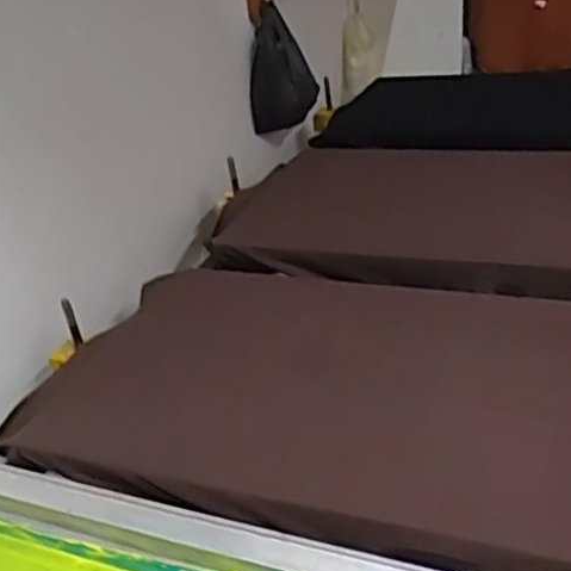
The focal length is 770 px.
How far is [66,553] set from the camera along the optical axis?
2.248 ft

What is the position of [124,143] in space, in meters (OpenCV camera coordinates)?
(-0.295, -0.259, 1.421)

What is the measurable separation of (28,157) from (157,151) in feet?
0.88

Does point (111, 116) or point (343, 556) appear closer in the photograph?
point (343, 556)

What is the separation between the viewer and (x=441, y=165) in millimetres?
1424

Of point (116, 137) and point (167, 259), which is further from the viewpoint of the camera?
point (167, 259)

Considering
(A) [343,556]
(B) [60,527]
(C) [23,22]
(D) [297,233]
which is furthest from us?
(D) [297,233]

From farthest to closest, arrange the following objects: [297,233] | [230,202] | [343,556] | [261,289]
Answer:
[297,233]
[230,202]
[261,289]
[343,556]

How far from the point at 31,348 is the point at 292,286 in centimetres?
36.6

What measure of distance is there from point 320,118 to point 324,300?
76.4 centimetres

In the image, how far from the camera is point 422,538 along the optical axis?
665 mm

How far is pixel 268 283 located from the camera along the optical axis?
42.34 inches

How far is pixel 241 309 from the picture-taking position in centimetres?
107.5

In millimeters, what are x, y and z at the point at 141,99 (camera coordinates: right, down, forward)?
(-259, -333, 1398)

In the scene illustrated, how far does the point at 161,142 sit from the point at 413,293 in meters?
0.68

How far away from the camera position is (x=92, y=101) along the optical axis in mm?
1333

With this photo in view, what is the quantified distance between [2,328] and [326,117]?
94.1cm

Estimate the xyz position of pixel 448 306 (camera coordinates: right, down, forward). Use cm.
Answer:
(20.7, 2.7, 97.6)

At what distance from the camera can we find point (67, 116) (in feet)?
4.29

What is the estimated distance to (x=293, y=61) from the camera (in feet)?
5.04

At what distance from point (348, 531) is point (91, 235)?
0.89 metres

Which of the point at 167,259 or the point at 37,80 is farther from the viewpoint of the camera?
the point at 167,259

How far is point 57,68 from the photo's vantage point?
1.27m
